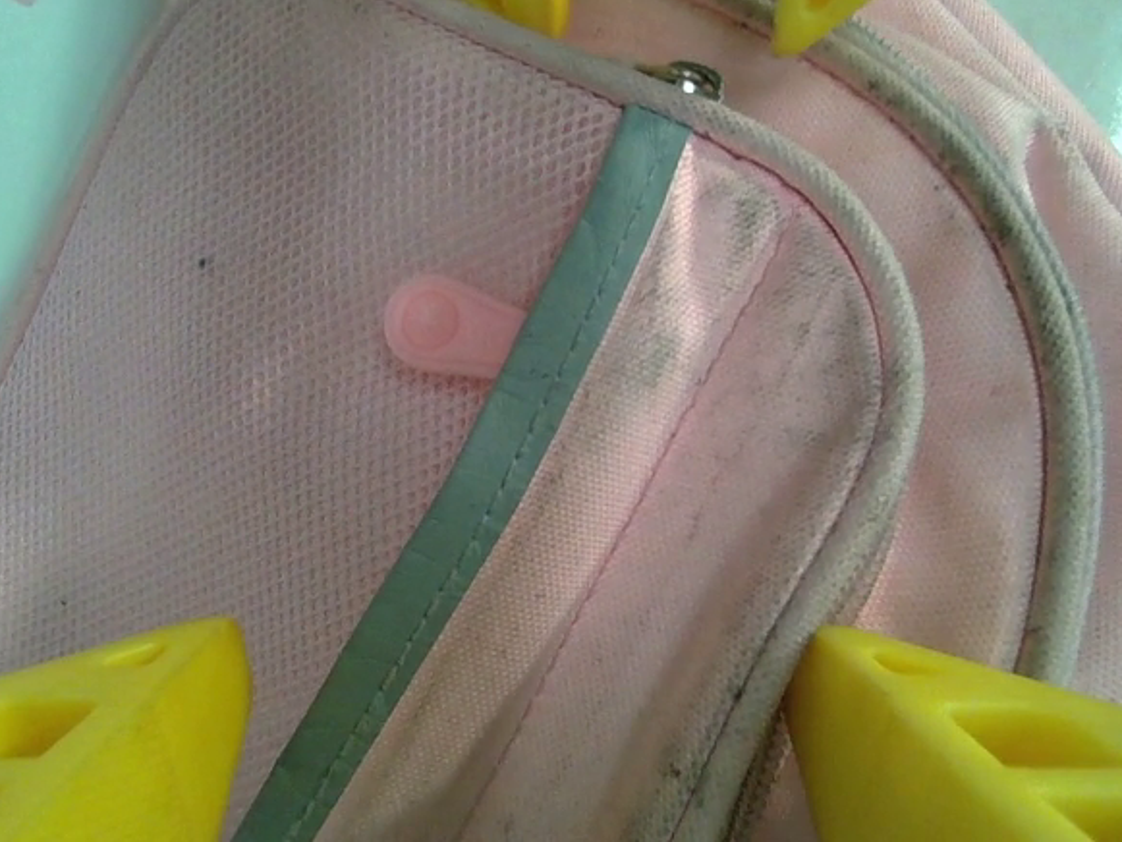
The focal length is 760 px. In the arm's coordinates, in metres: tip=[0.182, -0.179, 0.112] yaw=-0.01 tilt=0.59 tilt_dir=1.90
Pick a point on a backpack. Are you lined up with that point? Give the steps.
Backpack: at (499, 364)
Where the gripper would land: (537, 652)
Gap right in the image: about -0.004 m
Gap up in the image: about 0.037 m
Image right, in the arm's axes = (cos(yaw), sin(yaw)) = (cos(-0.01), sin(-0.01)) = (1.000, -0.010)
Image up, in the arm's axes = (-sin(yaw), cos(yaw)) = (0.010, 1.000)
Move = gap right * image right + gap up * image up = -0.004 * (1.000, -0.010) + 0.037 * (0.010, 1.000) = (-0.004, 0.037) m
New position = tip + move = (0.182, -0.179) + (-0.004, 0.037) = (0.178, -0.142) m
Length of the move = sqrt((-0.004)^2 + 0.037^2) = 0.037 m
Lined up (within 0.02 m)? 0.037 >= 0.02, so no
